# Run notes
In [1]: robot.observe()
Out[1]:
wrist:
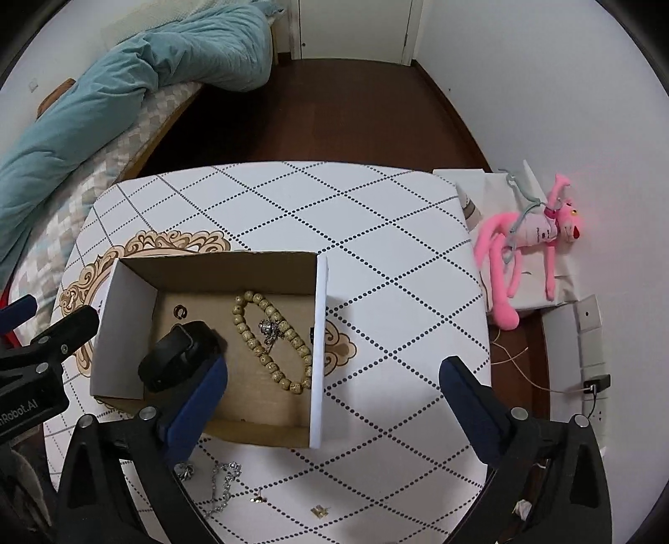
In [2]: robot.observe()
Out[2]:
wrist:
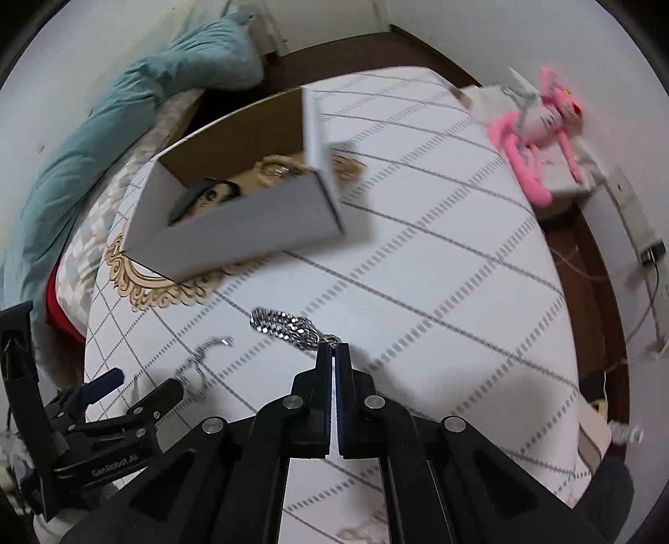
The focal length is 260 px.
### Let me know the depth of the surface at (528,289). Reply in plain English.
Close to 14.1 cm.

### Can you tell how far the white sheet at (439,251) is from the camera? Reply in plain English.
The white sheet at (439,251) sits about 16.9 cm away.

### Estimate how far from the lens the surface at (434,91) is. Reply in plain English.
Roughly 23.2 cm.

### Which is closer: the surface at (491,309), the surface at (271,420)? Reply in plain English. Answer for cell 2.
The surface at (271,420) is nearer.

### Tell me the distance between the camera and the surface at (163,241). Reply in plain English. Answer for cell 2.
That's 16.2 cm.

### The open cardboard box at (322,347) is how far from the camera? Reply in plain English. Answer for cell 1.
Around 14.3 cm.

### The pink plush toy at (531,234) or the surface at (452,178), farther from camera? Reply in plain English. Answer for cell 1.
Probably the surface at (452,178).

